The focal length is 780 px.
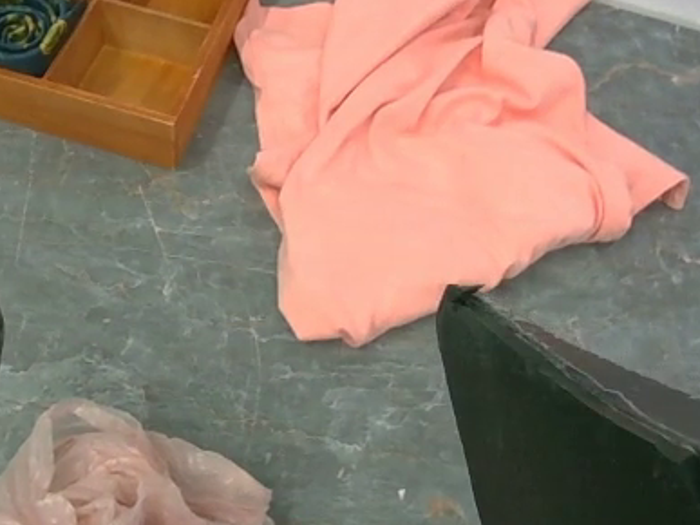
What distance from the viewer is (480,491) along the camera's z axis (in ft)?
0.440

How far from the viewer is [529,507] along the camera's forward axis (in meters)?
0.113

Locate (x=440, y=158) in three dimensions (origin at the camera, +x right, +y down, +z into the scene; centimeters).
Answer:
(5.6, -6.7, 51.1)

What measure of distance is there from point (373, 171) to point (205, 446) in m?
0.199

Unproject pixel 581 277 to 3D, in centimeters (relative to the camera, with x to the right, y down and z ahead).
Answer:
(14.1, 0.9, 51.7)

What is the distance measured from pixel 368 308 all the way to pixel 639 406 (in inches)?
14.02

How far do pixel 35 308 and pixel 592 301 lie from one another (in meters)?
0.337

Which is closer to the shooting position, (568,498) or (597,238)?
(568,498)

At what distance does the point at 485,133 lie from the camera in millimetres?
526

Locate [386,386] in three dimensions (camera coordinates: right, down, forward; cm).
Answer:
(1.8, 6.9, 45.6)

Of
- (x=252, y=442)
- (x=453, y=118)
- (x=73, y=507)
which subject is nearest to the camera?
(x=73, y=507)

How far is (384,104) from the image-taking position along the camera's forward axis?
52.6cm

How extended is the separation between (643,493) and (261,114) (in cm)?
46.8

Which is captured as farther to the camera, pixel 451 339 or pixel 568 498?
pixel 451 339

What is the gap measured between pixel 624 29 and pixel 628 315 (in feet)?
0.846

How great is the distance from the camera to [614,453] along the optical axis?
9.0 cm

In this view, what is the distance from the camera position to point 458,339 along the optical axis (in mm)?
143

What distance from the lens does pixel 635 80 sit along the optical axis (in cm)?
61.7

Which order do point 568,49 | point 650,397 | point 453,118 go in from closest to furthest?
point 650,397, point 453,118, point 568,49

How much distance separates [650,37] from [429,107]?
0.227m

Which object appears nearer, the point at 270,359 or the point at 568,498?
the point at 568,498

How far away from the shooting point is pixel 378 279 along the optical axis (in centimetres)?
45.7

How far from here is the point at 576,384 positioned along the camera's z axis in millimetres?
102
